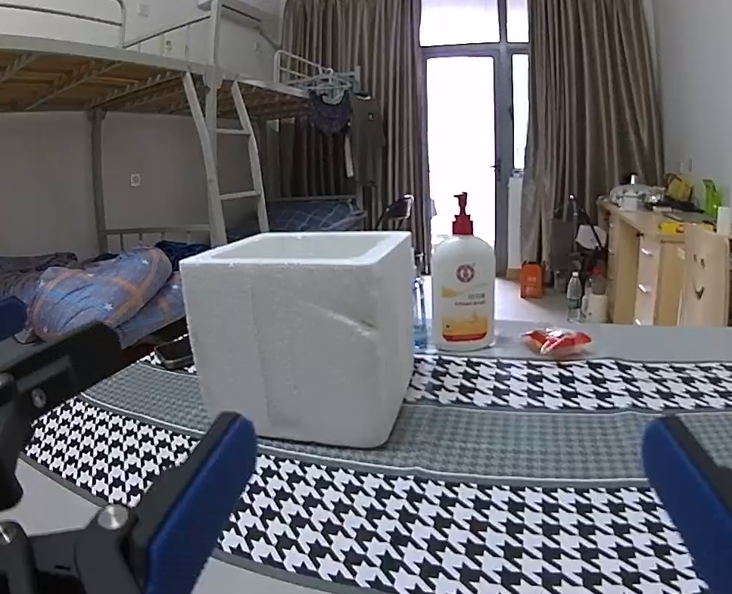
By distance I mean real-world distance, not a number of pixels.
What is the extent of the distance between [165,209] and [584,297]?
114.72 inches

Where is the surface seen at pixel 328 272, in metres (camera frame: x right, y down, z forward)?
(-0.028, -0.018, 0.348)

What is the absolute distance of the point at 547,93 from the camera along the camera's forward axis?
3.280m

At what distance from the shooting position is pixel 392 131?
12.567 ft

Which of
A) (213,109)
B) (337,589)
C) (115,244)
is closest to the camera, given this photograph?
(337,589)

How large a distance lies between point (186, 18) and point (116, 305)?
2598 millimetres

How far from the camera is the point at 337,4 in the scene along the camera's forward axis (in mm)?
3710

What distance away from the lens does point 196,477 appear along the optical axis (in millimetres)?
89

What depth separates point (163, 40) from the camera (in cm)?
271.8

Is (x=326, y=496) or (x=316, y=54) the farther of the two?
(x=316, y=54)

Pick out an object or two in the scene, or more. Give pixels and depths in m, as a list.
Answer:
- houndstooth tablecloth (486,495): 0.313 m
- pump bottle (463,290): 0.555 m
- white foam box (303,333): 0.367 m
- red snack packet (556,340): 0.529 m

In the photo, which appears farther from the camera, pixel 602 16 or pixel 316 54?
pixel 316 54

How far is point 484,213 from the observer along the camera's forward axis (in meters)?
3.944

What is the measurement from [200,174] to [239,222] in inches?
20.59

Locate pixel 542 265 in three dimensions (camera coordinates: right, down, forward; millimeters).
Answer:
(1399, -246, 3508)

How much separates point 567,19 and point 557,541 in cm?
399.7

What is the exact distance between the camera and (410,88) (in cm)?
370.4

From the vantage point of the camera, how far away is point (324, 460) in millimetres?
376
